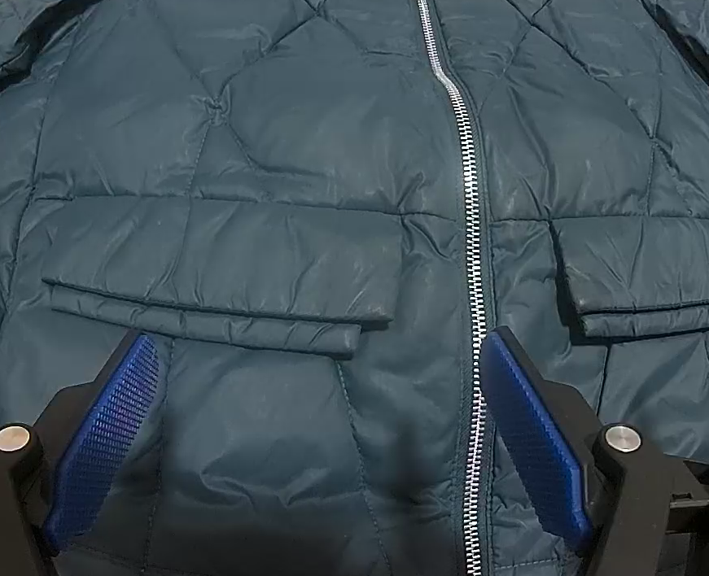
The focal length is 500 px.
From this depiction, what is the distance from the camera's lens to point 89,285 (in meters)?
0.17

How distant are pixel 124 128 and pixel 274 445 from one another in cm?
15.4

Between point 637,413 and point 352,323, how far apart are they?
133mm

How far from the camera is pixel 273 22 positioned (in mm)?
250

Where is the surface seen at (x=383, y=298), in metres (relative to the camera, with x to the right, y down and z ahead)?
(0.011, 0.004, 0.184)

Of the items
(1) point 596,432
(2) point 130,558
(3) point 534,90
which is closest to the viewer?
(1) point 596,432

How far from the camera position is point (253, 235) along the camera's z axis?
0.19 metres

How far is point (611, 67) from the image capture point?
0.833 ft

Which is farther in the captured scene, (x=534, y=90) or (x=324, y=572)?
(x=534, y=90)

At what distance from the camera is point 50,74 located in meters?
0.22

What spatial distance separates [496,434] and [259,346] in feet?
0.31

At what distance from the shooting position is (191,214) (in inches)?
7.52

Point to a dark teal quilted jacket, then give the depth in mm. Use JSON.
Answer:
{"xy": [287, 134], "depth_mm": 205}

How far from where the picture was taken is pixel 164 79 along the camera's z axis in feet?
0.72

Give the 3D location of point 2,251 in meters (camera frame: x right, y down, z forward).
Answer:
(-0.156, -0.011, 0.185)

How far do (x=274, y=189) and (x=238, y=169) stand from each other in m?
0.02

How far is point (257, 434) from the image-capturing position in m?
0.17

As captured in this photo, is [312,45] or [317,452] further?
[312,45]
